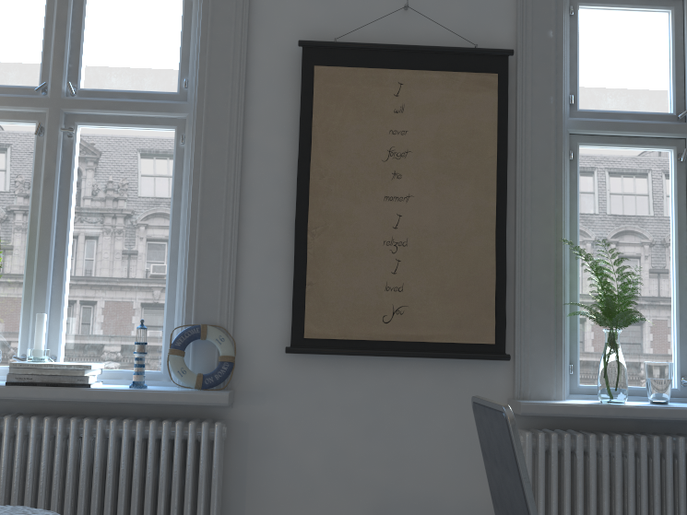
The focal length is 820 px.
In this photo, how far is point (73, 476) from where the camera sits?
8.82 ft

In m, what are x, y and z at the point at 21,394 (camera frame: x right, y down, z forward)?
(-1.05, 0.45, 2.66)

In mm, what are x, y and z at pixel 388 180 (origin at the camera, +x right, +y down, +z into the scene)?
(162, -278, 2933)

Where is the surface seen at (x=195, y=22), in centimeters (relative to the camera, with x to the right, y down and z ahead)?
(-56, -89, 309)

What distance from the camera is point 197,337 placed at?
2.83m

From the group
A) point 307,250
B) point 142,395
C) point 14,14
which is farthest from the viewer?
point 14,14

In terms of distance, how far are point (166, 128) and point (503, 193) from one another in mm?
1278

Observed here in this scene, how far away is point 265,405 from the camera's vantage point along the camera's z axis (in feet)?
9.42

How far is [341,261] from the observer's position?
2896 millimetres

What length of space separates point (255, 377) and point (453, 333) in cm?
71

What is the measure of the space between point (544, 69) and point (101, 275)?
1.81 metres

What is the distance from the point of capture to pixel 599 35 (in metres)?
3.19

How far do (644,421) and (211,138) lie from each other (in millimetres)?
1834

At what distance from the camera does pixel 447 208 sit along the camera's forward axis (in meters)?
2.93

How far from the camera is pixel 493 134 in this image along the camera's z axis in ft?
9.73

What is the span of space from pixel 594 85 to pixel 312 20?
112cm

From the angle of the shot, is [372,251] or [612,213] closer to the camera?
[372,251]

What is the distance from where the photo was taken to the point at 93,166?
10.1 feet

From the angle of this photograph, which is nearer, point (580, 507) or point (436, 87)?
point (580, 507)

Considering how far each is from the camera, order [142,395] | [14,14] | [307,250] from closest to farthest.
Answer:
[142,395], [307,250], [14,14]

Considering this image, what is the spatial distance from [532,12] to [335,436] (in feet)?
5.63

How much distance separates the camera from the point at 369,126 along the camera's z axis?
2.95 metres
